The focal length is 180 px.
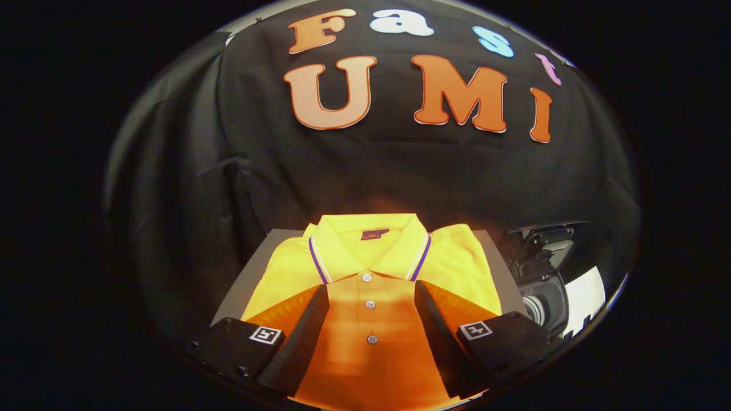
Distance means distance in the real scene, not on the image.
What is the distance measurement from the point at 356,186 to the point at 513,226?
0.920 metres

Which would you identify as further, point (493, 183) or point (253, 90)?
point (493, 183)

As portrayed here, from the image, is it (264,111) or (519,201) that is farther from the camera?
(519,201)

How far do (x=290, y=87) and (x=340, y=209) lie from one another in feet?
2.045

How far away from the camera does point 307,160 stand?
662 millimetres

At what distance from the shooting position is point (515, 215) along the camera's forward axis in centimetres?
77.8

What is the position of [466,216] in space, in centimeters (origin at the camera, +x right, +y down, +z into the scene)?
(45.4, 4.3, 78.5)

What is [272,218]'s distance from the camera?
749 millimetres

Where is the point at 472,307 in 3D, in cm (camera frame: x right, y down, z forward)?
(6.6, 7.3, 8.8)

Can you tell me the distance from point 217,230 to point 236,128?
45.3cm

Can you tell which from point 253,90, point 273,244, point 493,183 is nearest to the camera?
point 273,244

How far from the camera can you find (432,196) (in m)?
0.729

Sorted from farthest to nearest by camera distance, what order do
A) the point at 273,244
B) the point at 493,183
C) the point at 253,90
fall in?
the point at 493,183 → the point at 253,90 → the point at 273,244

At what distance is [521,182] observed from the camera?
0.662 metres

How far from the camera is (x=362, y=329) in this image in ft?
0.426

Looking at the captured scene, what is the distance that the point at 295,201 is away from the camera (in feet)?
2.549

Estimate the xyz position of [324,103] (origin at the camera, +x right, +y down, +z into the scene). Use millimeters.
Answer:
(-161, -418, 522)

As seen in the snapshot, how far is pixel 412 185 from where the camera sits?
706 mm

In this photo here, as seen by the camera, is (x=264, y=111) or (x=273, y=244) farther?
(x=264, y=111)

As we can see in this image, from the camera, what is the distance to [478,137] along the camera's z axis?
1.856 feet

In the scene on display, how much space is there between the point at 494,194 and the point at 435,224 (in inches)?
13.18

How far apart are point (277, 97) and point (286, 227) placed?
2.171 feet

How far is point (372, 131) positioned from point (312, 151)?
242mm
